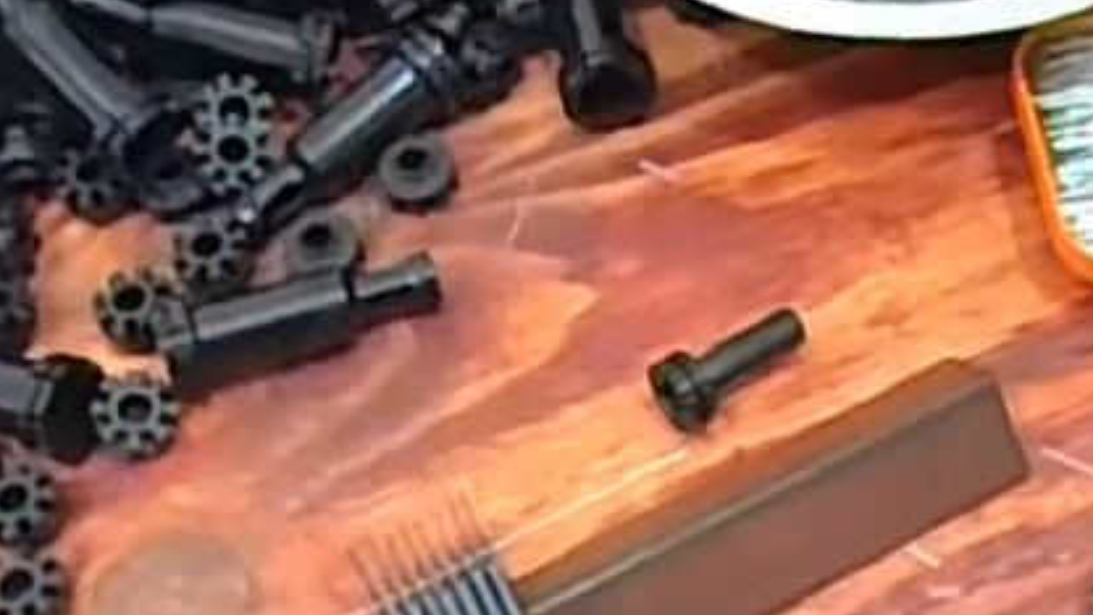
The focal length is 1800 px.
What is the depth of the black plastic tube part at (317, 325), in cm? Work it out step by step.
Endpoints: (162, 360), (440, 279)
Real size ≈ 6.9 cm
Size in pixels = √((440 - 162)² + (360 - 279)²) = 290 px
Distance = focal length · real size / size in pixels = 1800 · 6.9 / 290 = 42.8 cm
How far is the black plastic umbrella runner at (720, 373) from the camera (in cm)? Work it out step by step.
Endpoints: (660, 409), (800, 315)
Real size ≈ 3.9 cm
Size in pixels = √((800 - 660)² + (409 - 315)²) = 169 px
Distance = focal length · real size / size in pixels = 1800 · 3.9 / 169 = 41.5 cm
